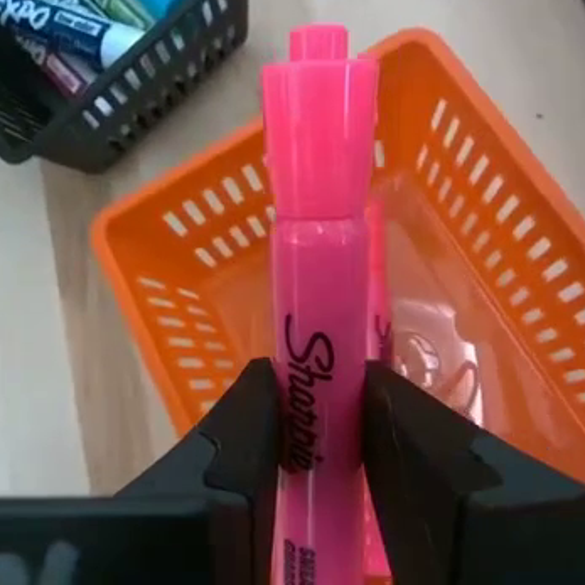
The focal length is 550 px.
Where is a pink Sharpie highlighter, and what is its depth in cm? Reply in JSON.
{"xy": [317, 86], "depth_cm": 8.3}
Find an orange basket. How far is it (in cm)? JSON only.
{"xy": [568, 371], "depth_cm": 15.9}
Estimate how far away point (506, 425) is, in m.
0.172
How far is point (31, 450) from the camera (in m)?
0.206
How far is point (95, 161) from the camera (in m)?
0.212
